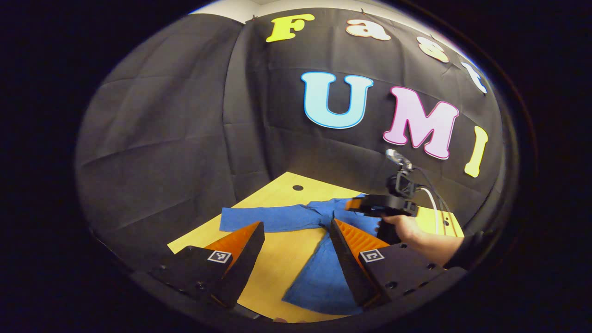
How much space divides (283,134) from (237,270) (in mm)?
785

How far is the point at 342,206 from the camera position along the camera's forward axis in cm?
59.7

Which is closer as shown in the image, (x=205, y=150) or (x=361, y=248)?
(x=361, y=248)

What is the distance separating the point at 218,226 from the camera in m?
0.42

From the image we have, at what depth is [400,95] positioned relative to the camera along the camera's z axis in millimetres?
430

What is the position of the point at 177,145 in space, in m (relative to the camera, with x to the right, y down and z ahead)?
(-0.568, -0.143, 0.534)

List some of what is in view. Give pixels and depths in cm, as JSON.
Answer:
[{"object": "table", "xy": [277, 185], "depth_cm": 73.2}]

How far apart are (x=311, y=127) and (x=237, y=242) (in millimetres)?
687

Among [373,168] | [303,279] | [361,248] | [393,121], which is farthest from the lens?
[373,168]

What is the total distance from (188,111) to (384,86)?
0.91 m

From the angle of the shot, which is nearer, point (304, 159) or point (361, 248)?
point (361, 248)

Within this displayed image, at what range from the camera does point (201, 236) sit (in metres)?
0.37

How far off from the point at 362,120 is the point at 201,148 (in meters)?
0.80

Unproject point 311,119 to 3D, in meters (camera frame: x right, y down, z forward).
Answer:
(0.074, -0.287, 0.667)

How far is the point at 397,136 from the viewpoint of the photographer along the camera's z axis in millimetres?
521

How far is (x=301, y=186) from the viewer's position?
74.1cm

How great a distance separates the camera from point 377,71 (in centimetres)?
42.8

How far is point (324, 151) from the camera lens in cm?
73.1
